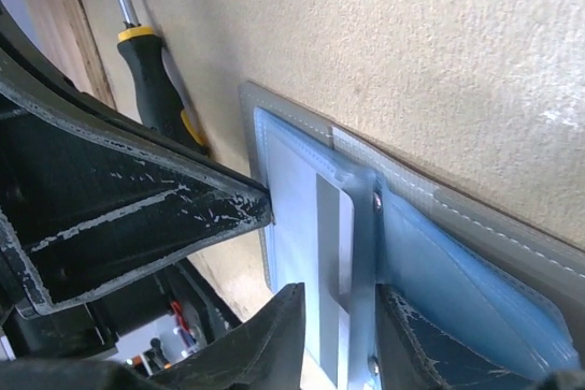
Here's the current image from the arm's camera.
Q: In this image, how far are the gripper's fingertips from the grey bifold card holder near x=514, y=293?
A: ~6.2 cm.
